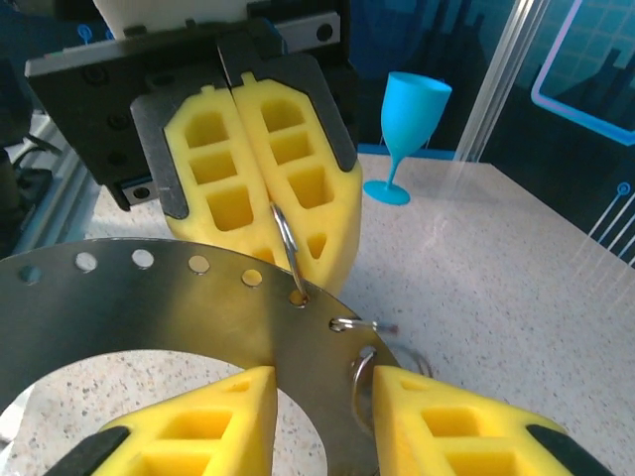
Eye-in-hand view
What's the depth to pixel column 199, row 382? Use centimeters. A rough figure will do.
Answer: Its depth is about 28 centimeters.
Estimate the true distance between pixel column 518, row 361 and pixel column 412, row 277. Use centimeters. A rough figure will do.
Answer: Roughly 13 centimeters.
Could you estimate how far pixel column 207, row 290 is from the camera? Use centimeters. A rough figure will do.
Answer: It's about 8 centimeters away.
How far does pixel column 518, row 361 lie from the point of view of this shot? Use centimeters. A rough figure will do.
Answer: Roughly 36 centimeters.
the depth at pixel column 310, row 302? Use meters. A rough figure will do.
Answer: I'd say 0.09 meters.
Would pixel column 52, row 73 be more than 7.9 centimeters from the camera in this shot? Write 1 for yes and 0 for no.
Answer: 1
